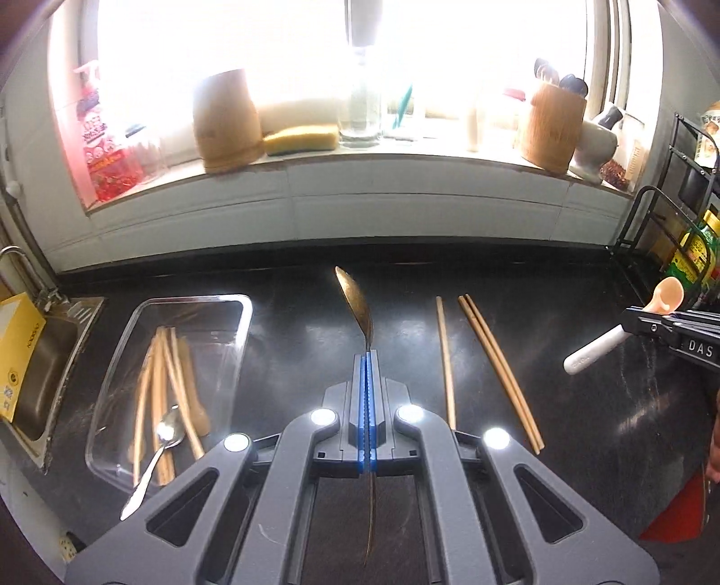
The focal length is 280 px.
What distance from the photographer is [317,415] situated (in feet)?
0.257

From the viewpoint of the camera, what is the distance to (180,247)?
418mm

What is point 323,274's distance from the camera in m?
0.426

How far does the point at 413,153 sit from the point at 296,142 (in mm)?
157

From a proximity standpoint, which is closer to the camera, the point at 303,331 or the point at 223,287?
the point at 303,331

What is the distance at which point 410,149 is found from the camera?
1.113 ft

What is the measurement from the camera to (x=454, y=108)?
36.5 cm

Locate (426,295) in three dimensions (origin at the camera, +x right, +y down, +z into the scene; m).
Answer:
(0.096, 0.005, 0.394)

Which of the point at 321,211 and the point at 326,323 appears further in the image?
the point at 321,211

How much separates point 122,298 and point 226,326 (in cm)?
29.7

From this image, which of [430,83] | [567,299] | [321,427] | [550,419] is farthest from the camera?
[567,299]

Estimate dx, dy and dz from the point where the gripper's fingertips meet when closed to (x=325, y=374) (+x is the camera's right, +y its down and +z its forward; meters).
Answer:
(-0.040, 0.060, 0.178)

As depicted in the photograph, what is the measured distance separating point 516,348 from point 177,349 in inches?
18.11

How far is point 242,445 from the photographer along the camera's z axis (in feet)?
0.207

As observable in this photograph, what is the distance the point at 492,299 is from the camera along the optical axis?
15.09 inches

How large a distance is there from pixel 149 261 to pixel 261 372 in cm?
34.6

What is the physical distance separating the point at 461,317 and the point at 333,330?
0.174 m

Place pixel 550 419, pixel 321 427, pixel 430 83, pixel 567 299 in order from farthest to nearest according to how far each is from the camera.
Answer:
pixel 567 299
pixel 430 83
pixel 550 419
pixel 321 427

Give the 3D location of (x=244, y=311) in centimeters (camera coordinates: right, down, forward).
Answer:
(-14.2, 2.4, 31.8)

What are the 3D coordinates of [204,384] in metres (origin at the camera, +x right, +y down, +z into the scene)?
(-0.195, 0.114, 0.291)

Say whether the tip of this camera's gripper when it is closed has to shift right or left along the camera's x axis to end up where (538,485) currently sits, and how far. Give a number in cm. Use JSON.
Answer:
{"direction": "right", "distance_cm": 4.6}

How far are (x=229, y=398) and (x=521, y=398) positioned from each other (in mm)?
340

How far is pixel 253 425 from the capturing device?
261 mm

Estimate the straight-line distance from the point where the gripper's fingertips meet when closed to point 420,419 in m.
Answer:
0.058

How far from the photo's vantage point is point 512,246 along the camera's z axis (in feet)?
1.383

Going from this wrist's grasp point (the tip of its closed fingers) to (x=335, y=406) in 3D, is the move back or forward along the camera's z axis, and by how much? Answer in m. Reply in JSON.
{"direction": "back", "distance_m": 0.041}

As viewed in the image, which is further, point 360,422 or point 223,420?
point 223,420
